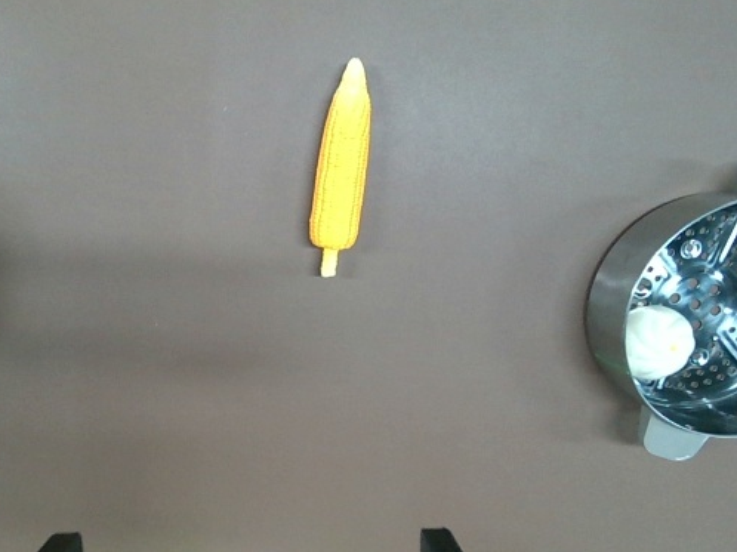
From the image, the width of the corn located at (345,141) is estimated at 5 centimetres.
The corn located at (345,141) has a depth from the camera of 54 centimetres.
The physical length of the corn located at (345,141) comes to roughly 21 centimetres.
